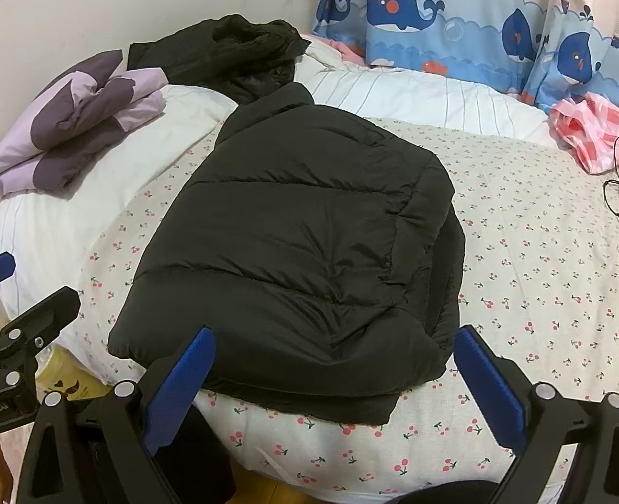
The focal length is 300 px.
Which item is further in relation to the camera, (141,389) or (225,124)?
(225,124)

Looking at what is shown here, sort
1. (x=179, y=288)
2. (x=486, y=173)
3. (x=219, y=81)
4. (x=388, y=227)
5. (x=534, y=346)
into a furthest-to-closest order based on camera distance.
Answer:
1. (x=219, y=81)
2. (x=486, y=173)
3. (x=534, y=346)
4. (x=388, y=227)
5. (x=179, y=288)

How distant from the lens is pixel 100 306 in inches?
12.20

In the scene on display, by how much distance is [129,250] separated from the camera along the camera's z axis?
0.373 meters

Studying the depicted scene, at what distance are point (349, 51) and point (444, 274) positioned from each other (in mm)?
1041

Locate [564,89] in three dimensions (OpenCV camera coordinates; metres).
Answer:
(0.885, -0.574, 0.622)

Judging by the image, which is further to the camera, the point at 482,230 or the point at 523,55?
the point at 523,55

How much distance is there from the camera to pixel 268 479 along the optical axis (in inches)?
10.35

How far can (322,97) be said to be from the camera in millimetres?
787

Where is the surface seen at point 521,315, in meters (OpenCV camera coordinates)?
(0.261, 0.081, 0.292)

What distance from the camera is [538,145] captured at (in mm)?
600

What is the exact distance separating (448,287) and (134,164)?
523mm

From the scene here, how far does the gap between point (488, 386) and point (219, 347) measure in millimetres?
147

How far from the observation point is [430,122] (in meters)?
0.683

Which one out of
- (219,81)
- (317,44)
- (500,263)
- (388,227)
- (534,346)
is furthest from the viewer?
(317,44)

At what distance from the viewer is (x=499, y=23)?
65.9cm

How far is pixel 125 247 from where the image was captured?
376 mm

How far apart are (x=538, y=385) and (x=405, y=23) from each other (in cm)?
117.4

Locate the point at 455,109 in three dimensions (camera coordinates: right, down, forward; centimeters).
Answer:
(41.5, -41.2, 70.6)

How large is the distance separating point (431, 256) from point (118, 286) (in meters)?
0.376

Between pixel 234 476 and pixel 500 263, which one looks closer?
pixel 234 476

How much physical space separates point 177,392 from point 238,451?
221mm

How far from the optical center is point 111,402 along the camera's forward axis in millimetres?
62
